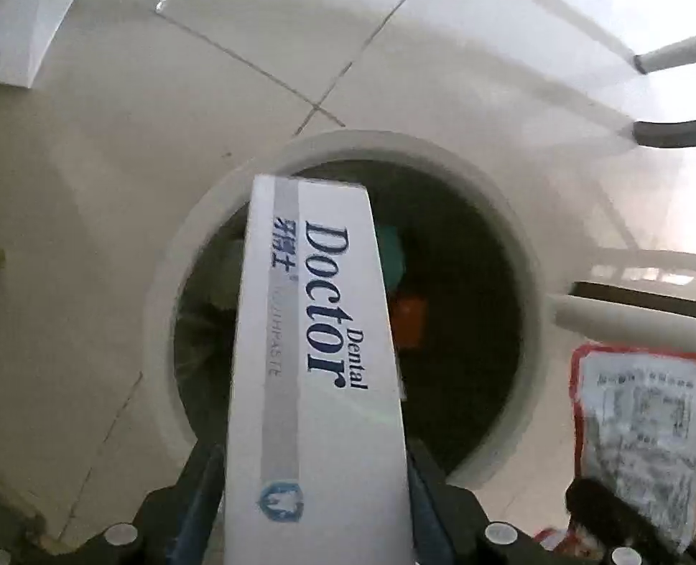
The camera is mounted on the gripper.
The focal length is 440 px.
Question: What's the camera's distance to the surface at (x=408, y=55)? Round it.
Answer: Around 56 cm

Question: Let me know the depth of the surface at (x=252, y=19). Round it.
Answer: Around 50 cm

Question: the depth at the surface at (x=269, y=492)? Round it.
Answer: Around 9 cm

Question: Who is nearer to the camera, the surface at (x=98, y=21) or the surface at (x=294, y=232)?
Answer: The surface at (x=294, y=232)

